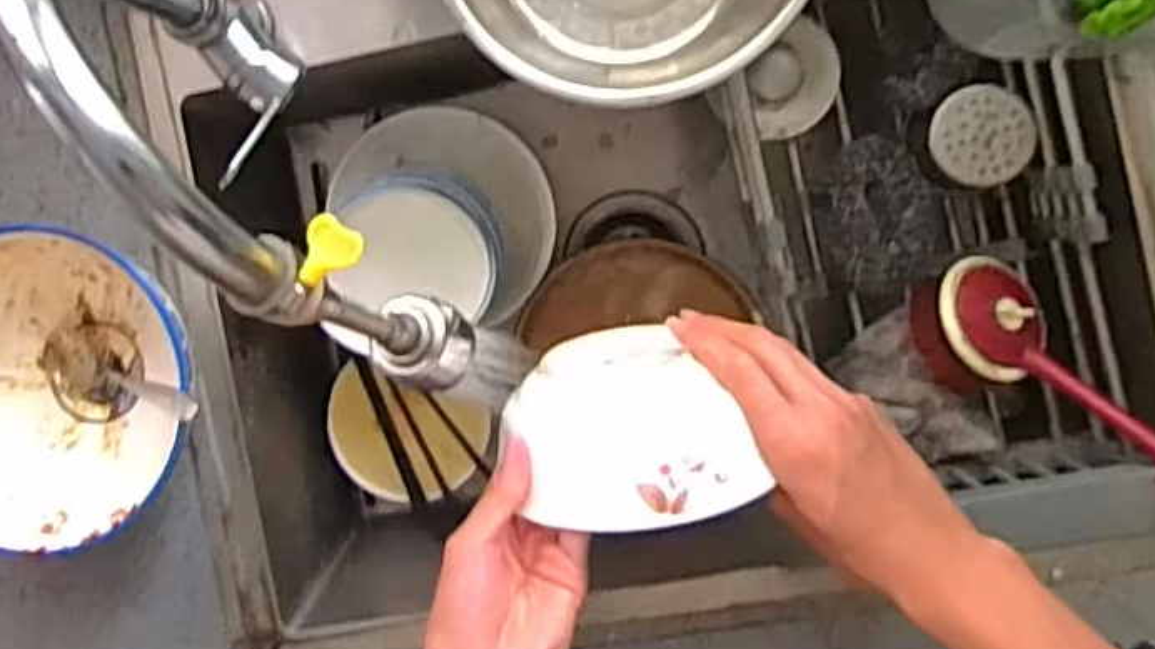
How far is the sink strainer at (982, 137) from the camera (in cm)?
59.2
